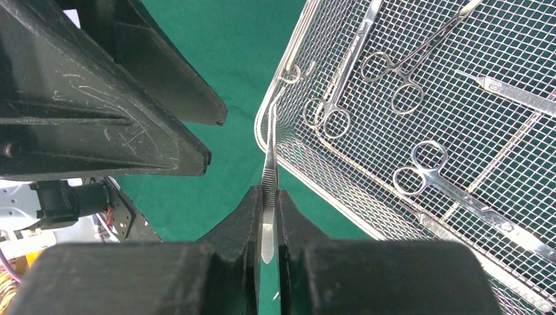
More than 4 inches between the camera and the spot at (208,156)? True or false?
true
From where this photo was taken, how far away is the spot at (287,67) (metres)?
0.243 metres
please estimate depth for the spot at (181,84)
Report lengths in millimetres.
156 millimetres
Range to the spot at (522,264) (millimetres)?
215 millimetres
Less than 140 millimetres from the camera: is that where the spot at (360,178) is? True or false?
false
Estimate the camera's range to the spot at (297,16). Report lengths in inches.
12.0 inches
